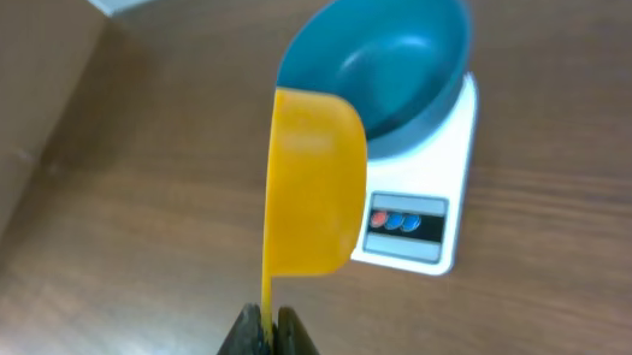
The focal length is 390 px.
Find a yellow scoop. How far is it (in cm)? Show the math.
Position in the image: (318, 158)
Opposite edges: (265, 214), (361, 218)
Size in pixels = sqrt((361 - 265)^2 + (218 - 214)^2) = 96 px
Actual size: about 2.6 cm
Depth = focal length * actual size / size in pixels = 390 * 2.6 / 96 = 10.6 cm
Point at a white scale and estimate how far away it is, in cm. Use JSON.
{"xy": [419, 155], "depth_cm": 34.5}
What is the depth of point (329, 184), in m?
0.103
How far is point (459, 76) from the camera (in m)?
0.274
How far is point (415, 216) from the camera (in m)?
0.334
